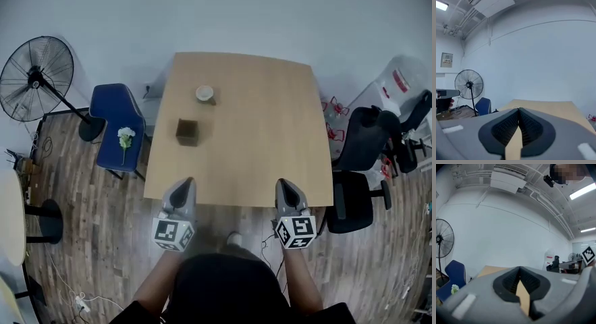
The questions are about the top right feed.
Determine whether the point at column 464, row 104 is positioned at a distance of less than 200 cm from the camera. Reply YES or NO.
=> NO
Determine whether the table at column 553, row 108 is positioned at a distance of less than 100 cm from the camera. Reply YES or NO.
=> YES
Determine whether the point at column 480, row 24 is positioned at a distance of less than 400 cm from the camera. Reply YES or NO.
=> YES
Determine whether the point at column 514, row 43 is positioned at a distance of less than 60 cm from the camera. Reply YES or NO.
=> NO
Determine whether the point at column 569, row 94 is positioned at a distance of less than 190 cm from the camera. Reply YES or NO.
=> YES
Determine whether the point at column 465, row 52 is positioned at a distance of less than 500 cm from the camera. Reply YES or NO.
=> YES
